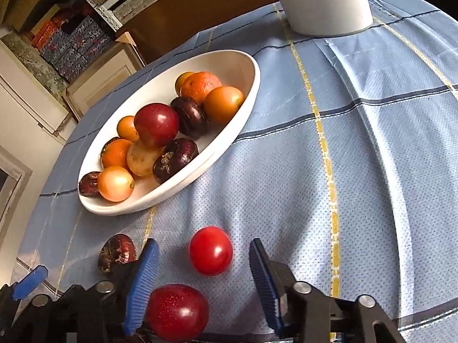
Query: the small red tomato at (210, 247), width
Answer in a sentence.
Result: A gripper closing on the small red tomato at (210, 247) needs an opening of about 2.8 cm.
Query: distance the small red tomato at (210, 247) and the white thermos jug at (315, 7)
Answer in a sentence.
Result: The straight-line distance between the small red tomato at (210, 247) and the white thermos jug at (315, 7) is 31.1 cm.
Query: depth of the dark fruit at (179, 152)
Answer in a sentence.
Result: The depth at the dark fruit at (179, 152) is 18.6 cm.
Query: What depth does the camera see the small red tomato at (210, 247) at? Answer in a sentence.
Result: The small red tomato at (210, 247) is at a depth of 13.6 cm.
